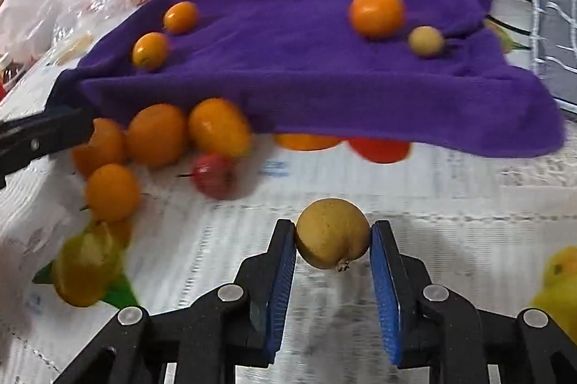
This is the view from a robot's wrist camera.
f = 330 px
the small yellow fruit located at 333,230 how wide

around 2.6 cm

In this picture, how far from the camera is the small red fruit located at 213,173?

around 15.6 cm

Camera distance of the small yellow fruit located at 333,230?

around 11.0 cm

